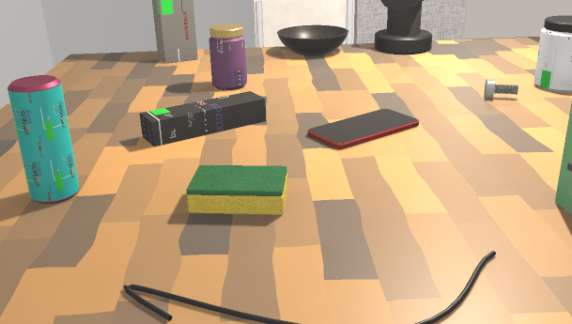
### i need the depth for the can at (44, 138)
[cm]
around 61.3 centimeters

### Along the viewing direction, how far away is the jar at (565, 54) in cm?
around 94.4 centimeters

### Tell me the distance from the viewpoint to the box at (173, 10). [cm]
around 119.5 centimeters

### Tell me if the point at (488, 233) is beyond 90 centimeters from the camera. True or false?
false

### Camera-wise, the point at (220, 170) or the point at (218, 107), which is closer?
the point at (220, 170)

